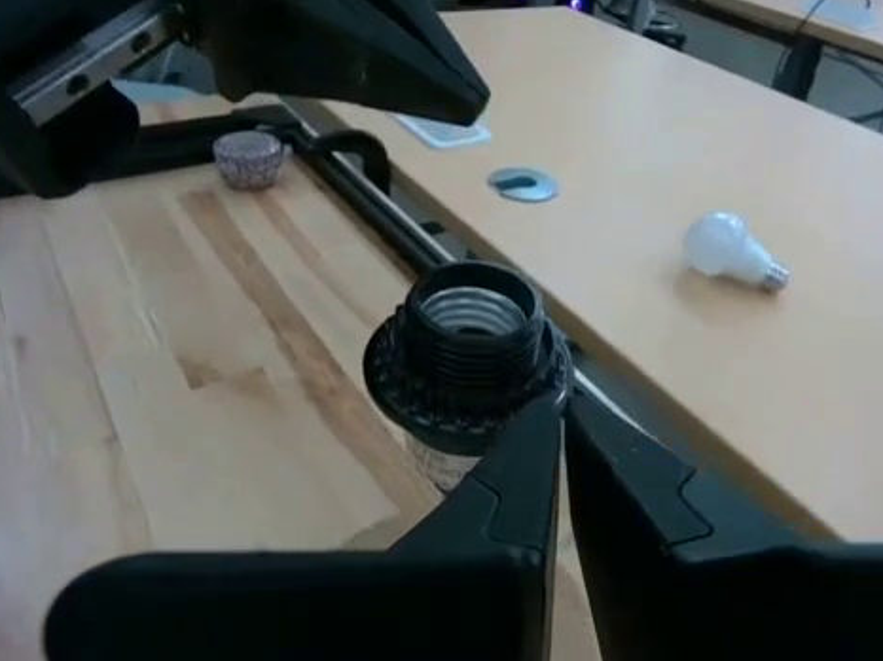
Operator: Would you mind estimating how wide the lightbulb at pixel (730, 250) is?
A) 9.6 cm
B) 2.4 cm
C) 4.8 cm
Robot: C)
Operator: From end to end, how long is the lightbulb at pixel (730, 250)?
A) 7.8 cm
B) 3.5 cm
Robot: A)
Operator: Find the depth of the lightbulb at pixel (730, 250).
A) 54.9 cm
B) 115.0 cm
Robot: A)
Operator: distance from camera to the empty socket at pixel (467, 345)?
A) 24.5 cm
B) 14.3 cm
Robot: B)
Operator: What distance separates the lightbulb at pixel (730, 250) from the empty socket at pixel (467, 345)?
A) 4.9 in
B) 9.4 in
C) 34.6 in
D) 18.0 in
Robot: D)
